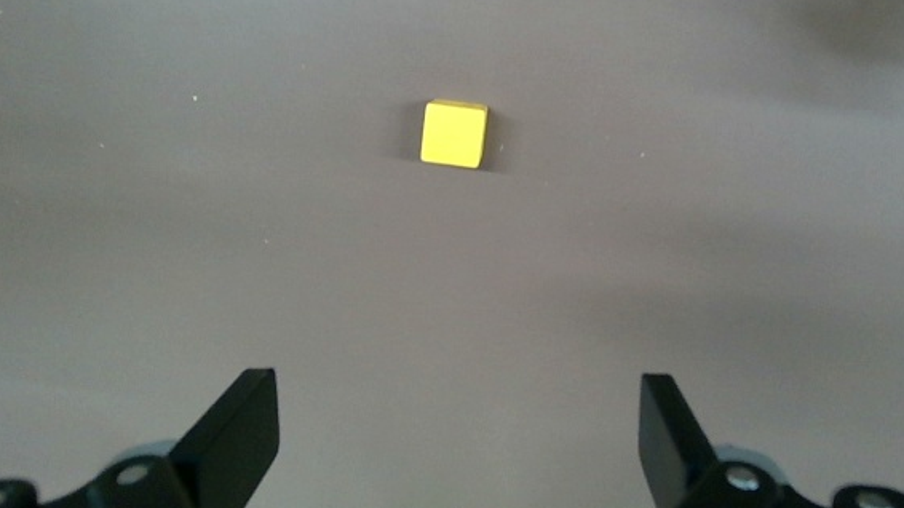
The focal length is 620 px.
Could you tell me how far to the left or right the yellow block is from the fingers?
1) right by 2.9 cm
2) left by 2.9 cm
2
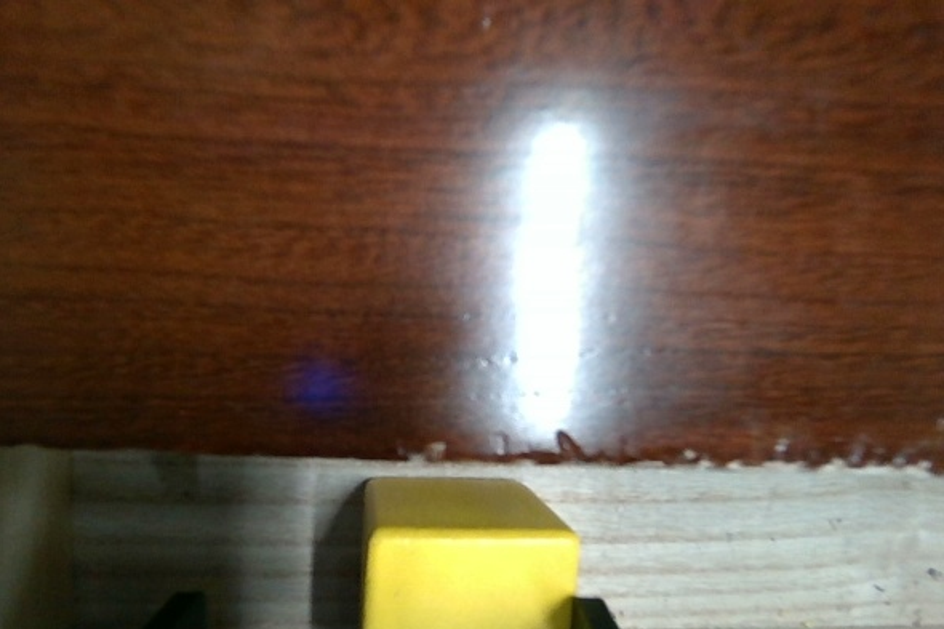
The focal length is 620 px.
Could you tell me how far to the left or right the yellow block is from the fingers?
Right by 1.8 cm
